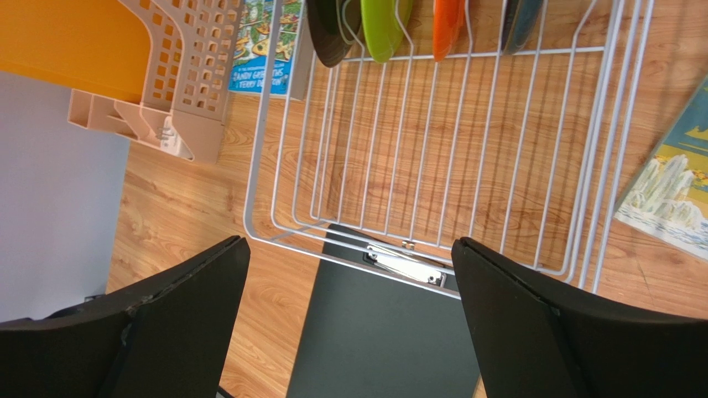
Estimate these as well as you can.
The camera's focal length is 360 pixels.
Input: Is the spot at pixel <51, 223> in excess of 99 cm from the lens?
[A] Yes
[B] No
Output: B
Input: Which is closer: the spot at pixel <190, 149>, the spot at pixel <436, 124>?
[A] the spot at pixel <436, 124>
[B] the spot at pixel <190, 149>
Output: A
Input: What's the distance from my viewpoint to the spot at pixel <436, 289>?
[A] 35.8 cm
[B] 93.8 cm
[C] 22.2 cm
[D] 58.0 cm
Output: A
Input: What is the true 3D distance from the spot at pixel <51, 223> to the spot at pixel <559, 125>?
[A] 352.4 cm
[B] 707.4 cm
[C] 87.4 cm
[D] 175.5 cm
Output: C
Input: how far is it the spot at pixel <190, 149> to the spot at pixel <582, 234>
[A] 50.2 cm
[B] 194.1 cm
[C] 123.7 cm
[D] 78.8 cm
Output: A
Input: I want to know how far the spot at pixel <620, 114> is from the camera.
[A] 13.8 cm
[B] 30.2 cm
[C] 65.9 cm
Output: B
